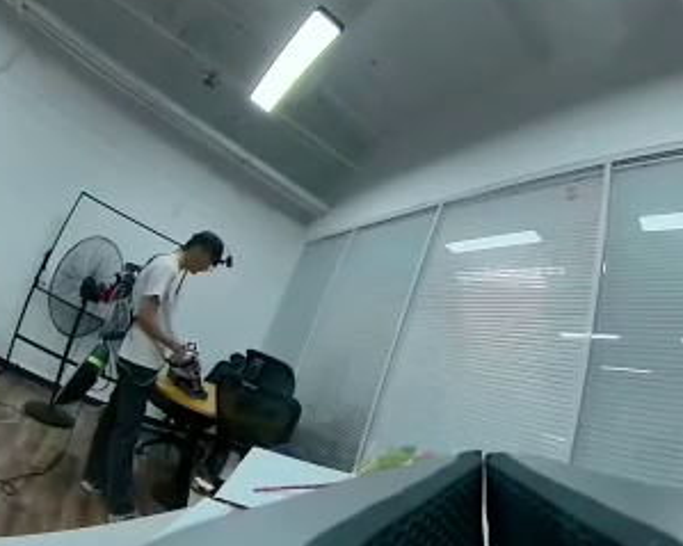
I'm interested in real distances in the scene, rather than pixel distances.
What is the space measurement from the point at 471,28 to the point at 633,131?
1.656m

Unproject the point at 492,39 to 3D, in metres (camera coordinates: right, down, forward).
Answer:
(1.014, -1.843, 2.200)

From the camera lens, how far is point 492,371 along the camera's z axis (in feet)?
4.527

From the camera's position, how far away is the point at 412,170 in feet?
9.360

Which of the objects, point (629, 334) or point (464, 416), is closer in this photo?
point (629, 334)

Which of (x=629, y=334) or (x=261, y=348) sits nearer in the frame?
(x=629, y=334)

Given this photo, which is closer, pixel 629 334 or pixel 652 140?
pixel 629 334

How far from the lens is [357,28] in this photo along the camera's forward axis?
9.148 feet

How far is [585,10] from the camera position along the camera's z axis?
5.176ft

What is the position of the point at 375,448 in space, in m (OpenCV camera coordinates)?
(0.140, 0.980, 1.841)

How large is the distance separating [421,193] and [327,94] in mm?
1913

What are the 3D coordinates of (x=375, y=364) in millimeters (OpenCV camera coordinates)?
(193, 564, 2129)

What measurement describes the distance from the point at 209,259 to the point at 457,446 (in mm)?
1911

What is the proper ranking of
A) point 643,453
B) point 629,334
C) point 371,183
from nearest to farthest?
point 643,453 → point 629,334 → point 371,183

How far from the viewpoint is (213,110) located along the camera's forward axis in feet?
12.828

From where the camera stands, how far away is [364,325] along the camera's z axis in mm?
2423

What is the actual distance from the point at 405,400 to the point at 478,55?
2.658m

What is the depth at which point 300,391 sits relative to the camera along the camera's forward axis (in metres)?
2.856

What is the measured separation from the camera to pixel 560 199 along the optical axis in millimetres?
1416

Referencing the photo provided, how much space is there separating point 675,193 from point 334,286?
2.595 metres

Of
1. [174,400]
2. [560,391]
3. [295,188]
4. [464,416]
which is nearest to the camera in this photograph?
[560,391]

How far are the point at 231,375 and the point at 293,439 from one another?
1.007 metres

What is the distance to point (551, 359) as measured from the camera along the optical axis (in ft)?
3.755
